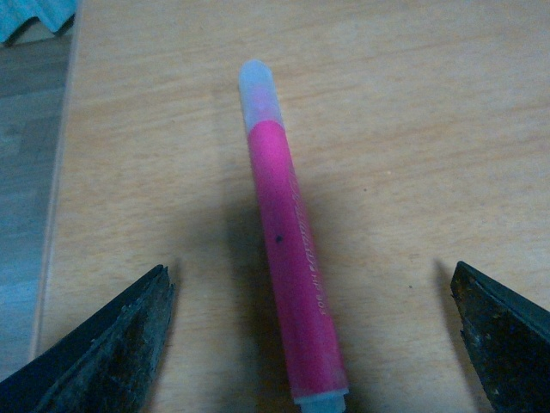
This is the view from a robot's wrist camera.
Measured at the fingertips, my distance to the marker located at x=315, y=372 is 3 centimeters.
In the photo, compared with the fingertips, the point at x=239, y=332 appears lower.
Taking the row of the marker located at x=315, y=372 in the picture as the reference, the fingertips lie above it.
